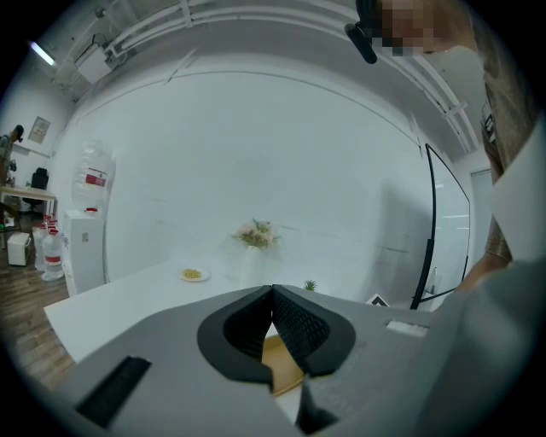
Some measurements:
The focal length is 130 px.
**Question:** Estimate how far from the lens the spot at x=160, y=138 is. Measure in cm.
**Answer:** Approx. 60.3 cm.

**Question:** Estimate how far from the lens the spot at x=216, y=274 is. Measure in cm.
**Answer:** Approx. 60.0 cm.

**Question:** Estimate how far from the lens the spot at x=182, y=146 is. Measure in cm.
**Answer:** Approx. 61.3 cm.

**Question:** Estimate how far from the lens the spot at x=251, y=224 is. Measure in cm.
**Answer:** Approx. 53.3 cm.

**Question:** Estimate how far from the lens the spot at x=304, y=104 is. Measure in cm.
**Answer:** Approx. 67.0 cm.

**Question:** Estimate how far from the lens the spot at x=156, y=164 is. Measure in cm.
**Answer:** Approx. 59.9 cm.

